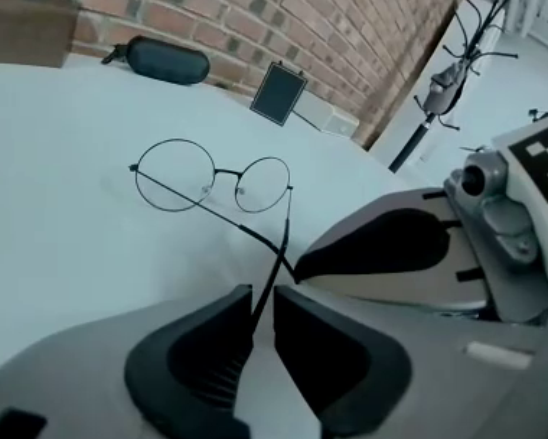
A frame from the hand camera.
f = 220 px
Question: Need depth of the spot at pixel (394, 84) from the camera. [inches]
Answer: 40.8 inches

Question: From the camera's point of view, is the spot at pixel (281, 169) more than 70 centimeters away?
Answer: No

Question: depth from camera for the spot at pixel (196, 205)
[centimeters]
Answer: 17.4 centimeters

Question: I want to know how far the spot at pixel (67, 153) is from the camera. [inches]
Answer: 5.1 inches

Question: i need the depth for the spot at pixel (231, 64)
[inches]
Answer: 18.2 inches

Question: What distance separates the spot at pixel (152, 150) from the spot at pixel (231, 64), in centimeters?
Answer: 42.9 centimeters

